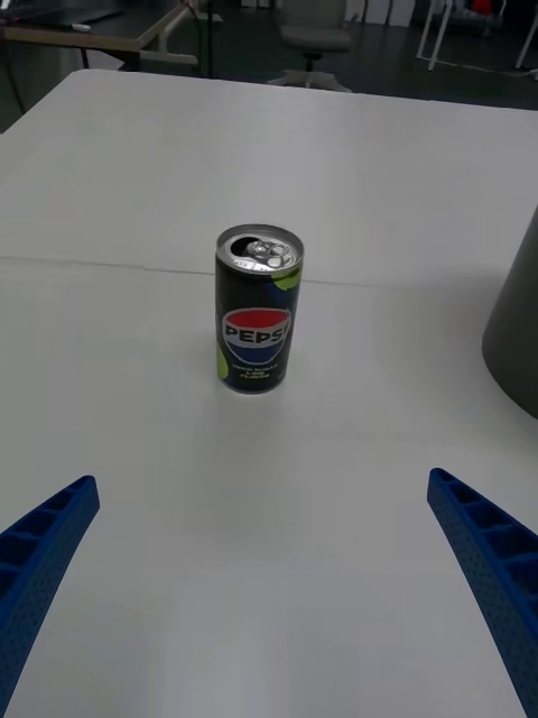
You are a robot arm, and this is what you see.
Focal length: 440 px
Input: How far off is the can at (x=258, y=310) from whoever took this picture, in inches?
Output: Roughly 10.1 in
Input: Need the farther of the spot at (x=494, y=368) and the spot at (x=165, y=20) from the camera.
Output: The spot at (x=165, y=20)
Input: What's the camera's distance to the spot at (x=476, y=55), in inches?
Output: Roughly 171.0 in
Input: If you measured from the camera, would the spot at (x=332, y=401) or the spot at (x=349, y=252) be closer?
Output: The spot at (x=332, y=401)
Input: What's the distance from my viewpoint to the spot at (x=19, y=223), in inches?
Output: Roughly 17.1 in
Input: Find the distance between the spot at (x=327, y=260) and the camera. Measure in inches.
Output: Roughly 17.2 in
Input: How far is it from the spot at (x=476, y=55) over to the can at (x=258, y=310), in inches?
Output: Roughly 216.3 in
